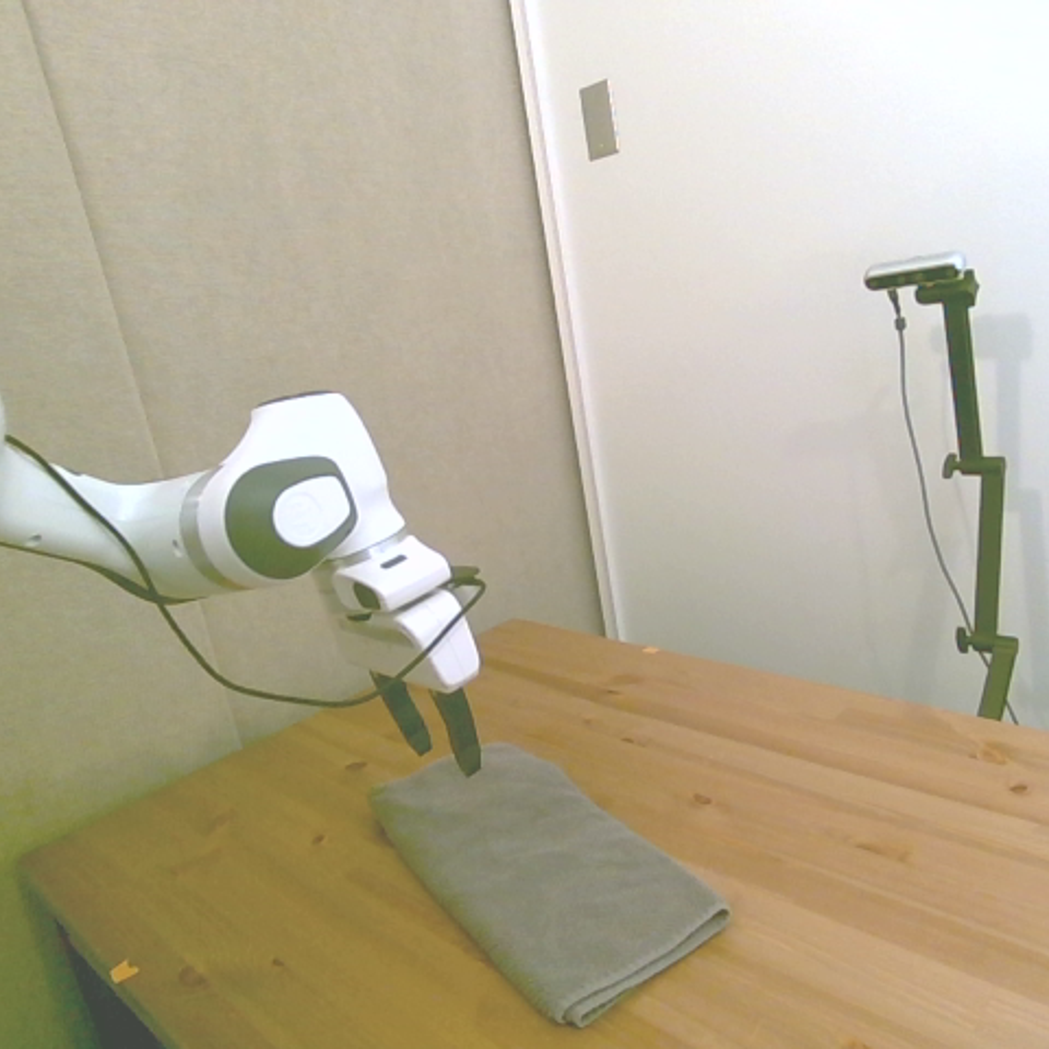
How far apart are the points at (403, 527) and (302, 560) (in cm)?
11.5
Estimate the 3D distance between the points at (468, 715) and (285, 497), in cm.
25.0
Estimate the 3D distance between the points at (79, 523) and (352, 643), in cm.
25.4
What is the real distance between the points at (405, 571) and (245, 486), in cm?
13.7
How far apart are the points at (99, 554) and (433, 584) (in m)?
0.233
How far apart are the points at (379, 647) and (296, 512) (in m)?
0.180
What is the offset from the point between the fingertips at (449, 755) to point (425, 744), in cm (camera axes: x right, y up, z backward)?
-2.9, 0.3, -2.8
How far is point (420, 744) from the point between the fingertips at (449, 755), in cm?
4.1
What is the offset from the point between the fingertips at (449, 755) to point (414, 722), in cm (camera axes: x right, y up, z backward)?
-3.7, 2.5, -2.0
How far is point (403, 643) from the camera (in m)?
0.707
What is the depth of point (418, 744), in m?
0.817
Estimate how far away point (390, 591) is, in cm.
66.1
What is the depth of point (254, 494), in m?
0.592
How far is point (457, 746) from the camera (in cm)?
74.0
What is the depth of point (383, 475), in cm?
71.1
